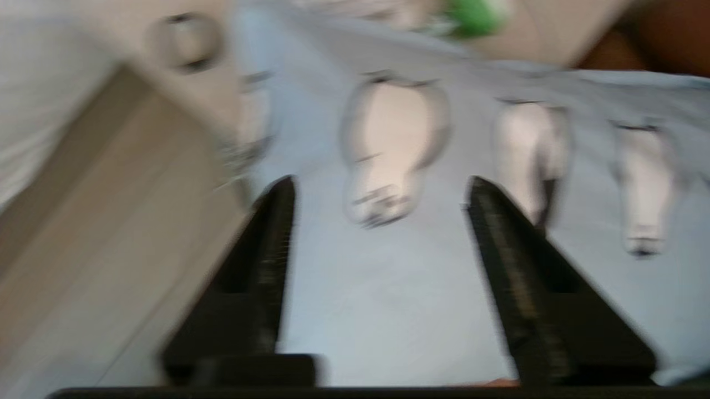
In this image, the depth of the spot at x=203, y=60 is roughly 38.2 centimeters.
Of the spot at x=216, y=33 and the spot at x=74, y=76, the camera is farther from the spot at x=74, y=76.
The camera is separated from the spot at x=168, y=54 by 37.4 centimeters.
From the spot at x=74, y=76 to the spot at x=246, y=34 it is 33.0 centimeters.
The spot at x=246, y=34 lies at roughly 37.1 centimeters from the camera.
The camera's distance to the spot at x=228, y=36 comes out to 38.4 centimeters.
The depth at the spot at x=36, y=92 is 48.4 centimeters.
